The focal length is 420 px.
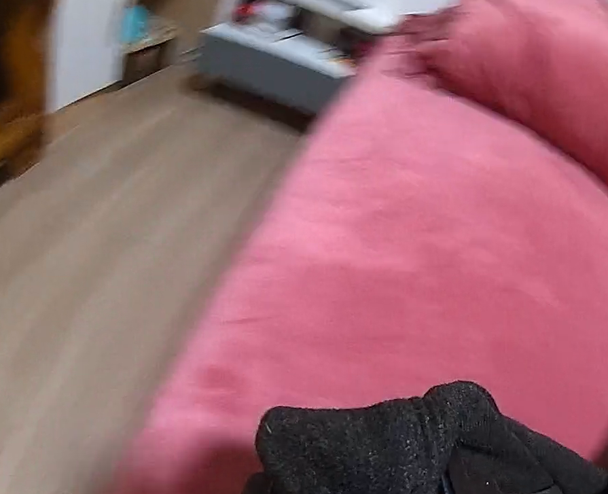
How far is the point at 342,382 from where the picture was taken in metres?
0.229

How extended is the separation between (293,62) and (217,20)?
38.4cm

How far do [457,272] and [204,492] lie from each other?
25.7cm

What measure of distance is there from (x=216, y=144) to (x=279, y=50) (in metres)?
0.364

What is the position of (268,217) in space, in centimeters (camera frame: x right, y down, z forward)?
(-2.8, -2.4, 33.5)

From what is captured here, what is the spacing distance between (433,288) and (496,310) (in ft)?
0.196

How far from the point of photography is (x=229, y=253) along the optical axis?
93.7 centimetres

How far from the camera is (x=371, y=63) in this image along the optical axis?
31.13 inches

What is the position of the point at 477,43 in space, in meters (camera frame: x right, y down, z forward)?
(0.299, -0.395, 0.670)

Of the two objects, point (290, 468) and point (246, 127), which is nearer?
point (290, 468)

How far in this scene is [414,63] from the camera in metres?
0.736

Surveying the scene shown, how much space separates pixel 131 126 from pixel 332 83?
63.1 centimetres

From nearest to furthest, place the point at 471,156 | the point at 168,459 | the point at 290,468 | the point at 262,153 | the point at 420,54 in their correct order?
the point at 290,468 → the point at 168,459 → the point at 471,156 → the point at 420,54 → the point at 262,153

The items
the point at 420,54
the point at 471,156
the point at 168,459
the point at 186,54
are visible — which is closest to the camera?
the point at 168,459

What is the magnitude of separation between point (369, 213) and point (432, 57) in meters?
0.518

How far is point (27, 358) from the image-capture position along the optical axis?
0.610 m

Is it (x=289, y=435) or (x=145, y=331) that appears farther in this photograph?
(x=145, y=331)

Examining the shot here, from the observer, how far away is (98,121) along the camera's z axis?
1170mm

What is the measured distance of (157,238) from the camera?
90.7 cm

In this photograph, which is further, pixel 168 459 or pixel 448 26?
pixel 448 26

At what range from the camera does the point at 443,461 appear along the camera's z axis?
0.313 ft

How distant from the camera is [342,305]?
0.272 metres

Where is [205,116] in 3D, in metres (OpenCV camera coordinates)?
(-0.338, -0.445, 1.345)
